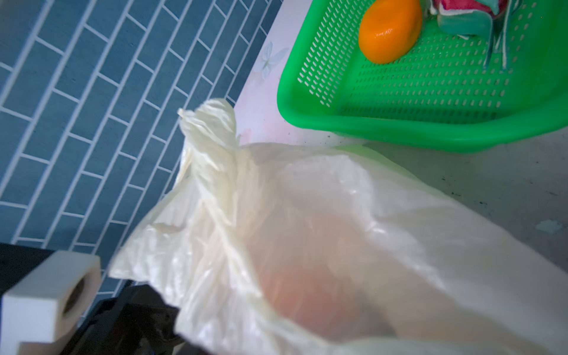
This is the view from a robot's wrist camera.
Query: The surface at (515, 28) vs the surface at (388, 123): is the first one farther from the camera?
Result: Yes.
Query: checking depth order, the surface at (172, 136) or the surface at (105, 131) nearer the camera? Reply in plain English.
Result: In the comparison between the surface at (172, 136) and the surface at (105, 131), the closer to the camera is the surface at (105, 131).
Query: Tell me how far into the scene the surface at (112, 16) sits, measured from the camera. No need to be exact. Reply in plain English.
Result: The camera sees the surface at (112, 16) at a depth of 0.39m.
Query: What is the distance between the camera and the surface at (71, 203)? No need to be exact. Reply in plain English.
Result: The distance from the camera to the surface at (71, 203) is 0.43m.
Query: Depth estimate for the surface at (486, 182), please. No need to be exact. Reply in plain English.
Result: The z-distance from the camera to the surface at (486, 182) is 0.19m.
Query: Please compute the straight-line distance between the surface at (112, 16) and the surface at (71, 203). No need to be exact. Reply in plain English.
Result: As the crow flies, the surface at (112, 16) to the surface at (71, 203) is 0.37m.
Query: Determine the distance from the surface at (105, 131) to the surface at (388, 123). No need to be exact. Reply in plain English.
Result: distance from the surface at (105, 131) to the surface at (388, 123) is roughly 0.56m
